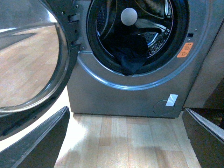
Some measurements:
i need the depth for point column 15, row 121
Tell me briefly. Depth: 15.0 in.
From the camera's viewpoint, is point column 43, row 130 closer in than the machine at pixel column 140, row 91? yes
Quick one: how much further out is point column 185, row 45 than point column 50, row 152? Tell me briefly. by 19.0 in
